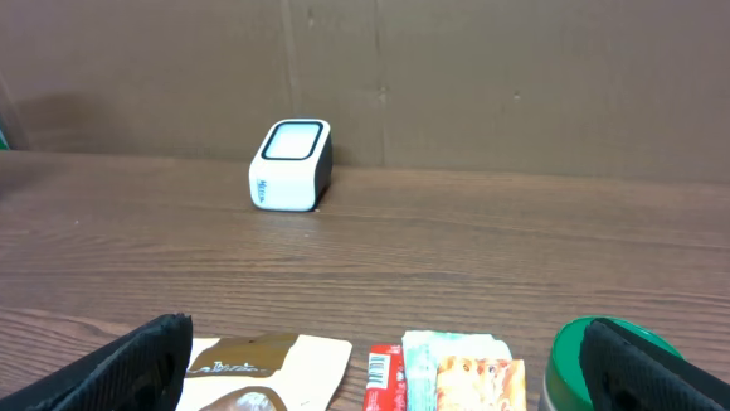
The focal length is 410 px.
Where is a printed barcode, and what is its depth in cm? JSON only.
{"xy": [379, 359], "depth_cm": 30.4}
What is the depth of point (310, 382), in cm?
27.9
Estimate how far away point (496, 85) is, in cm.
56.2
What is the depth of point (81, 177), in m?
0.677
